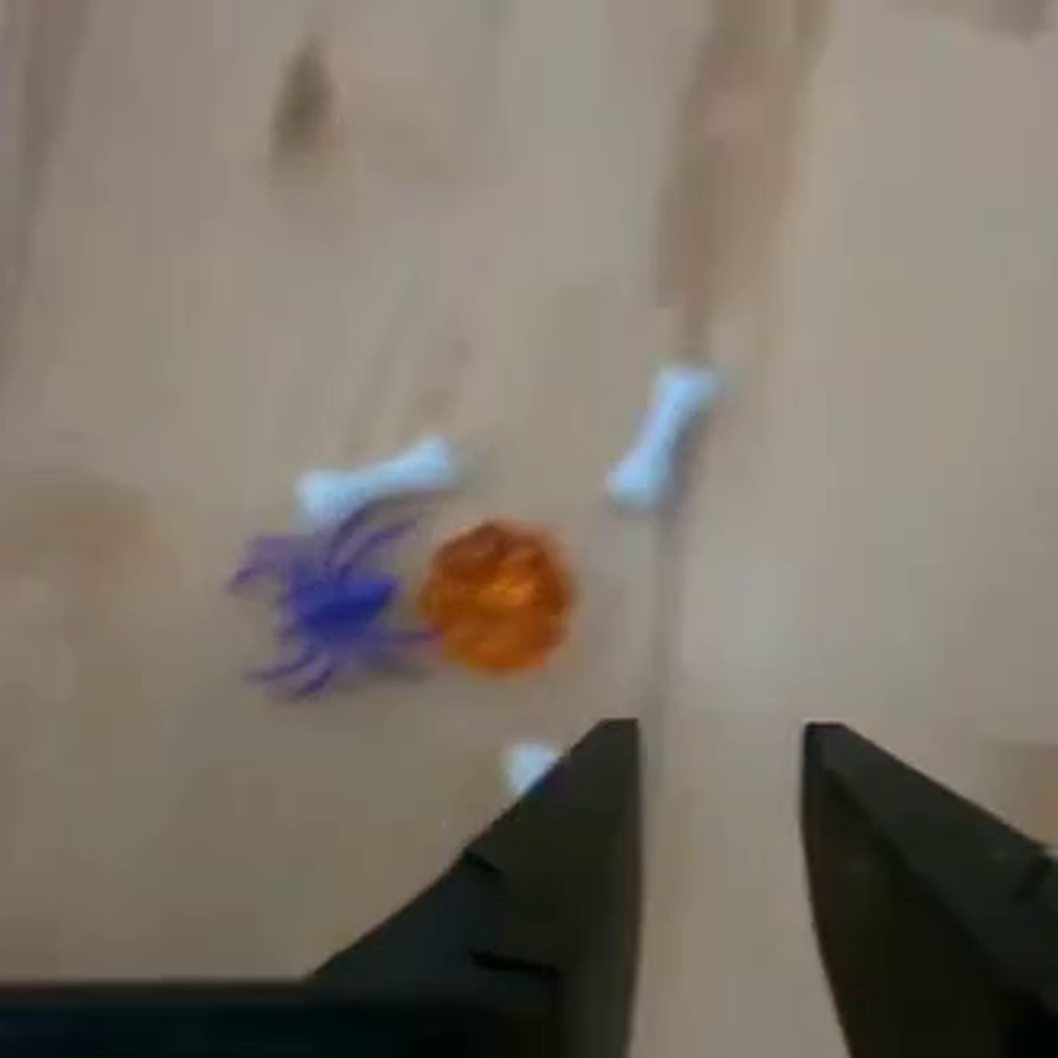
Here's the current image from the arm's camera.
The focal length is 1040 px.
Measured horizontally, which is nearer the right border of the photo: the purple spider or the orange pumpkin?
the orange pumpkin

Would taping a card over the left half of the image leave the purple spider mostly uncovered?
no

